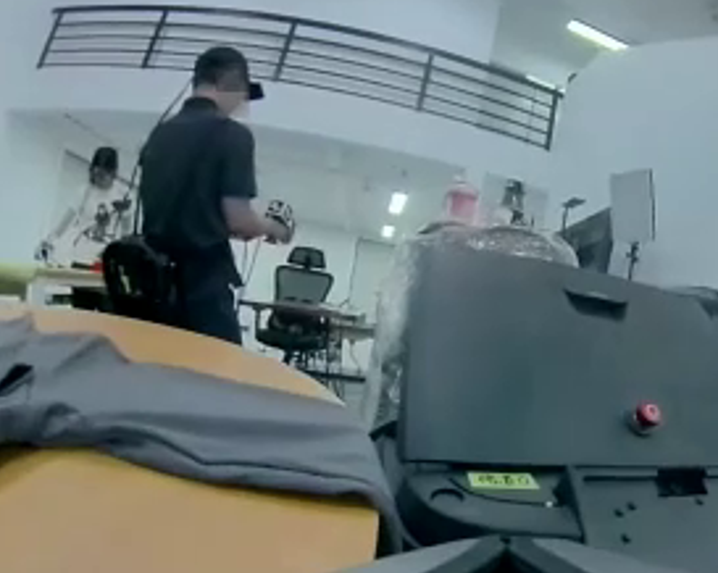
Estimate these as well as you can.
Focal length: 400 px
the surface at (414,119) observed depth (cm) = 395.9
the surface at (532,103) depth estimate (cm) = 409.6
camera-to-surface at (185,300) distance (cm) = 130.0
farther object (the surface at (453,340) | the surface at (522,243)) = surface at (522,243)
